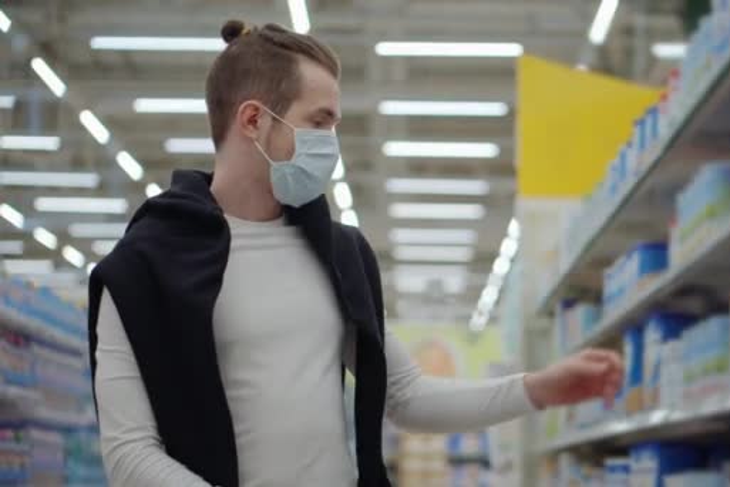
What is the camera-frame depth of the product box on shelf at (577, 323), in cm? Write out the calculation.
Edges: (566, 299), (566, 353)
True span across the line of sight ≈ 23.6 cm
Span in pixels = 353 − 299 = 54 px
Focal length ≈ 1310 px
Distance from the camera = focal length × true span / span in pixels = 1310 × 23.6 / 54 = 572.5 cm
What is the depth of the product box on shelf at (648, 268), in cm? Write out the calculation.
Edges: (645, 242), (644, 285)
True span across the line of sight ≈ 13.9 cm
Span in pixels = √((645 − 644)² + (285 − 242)²) = 43 px
Distance from the camera = focal length × true span / span in pixels = 1310 × 13.9 / 43 = 423.5 cm
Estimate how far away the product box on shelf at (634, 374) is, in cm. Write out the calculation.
Edges: (632, 326), (633, 413)
True span across the line of sight ≈ 29.4 cm
Span in pixels = √((633 − 632)² + (413 − 326)²) = 87 px
Distance from the camera = focal length × true span / span in pixels = 1310 × 29.4 / 87 = 442.7 cm
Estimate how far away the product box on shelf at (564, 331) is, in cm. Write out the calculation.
Edges: (566, 298), (558, 357)
True span across the line of sight ≈ 27.5 cm
Span in pixels = √((566 − 558)² + (357 − 298)²) = 60 px
Distance from the camera = focal length × true span / span in pixels = 1310 × 27.5 / 60 = 600.4 cm
